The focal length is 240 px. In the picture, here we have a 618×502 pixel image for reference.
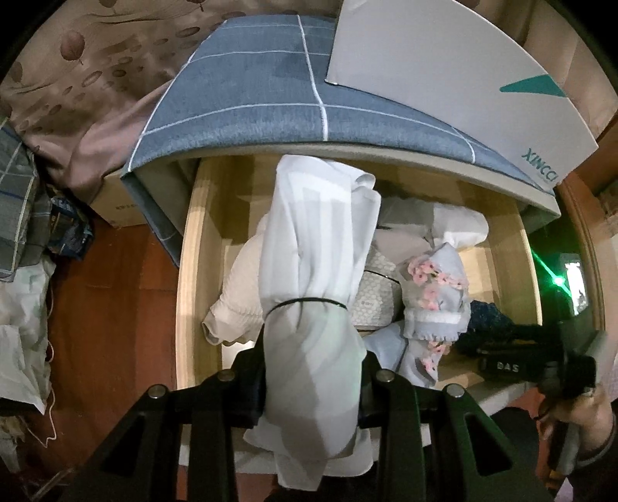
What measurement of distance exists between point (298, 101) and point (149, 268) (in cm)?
58.6

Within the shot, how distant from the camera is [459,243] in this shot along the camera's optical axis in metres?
0.26

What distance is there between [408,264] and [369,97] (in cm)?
14.3

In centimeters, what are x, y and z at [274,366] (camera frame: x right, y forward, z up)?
(-1.1, 8.2, -3.7)

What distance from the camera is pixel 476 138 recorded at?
16.4cm

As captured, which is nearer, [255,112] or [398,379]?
[398,379]

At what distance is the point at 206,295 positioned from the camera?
18.9cm

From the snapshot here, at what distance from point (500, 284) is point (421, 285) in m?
0.23

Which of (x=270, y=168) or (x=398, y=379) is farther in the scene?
(x=270, y=168)

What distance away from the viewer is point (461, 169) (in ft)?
0.48

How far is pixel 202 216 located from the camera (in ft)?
0.59

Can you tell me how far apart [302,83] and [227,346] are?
24.9 centimetres

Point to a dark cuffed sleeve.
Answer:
(603, 452)

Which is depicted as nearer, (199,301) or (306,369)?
(306,369)

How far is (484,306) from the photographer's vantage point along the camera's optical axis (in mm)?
218

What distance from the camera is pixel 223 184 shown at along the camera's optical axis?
0.785ft

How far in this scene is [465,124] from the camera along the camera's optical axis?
157mm

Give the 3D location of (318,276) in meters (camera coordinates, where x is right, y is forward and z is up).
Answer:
(0.005, 0.094, -0.004)
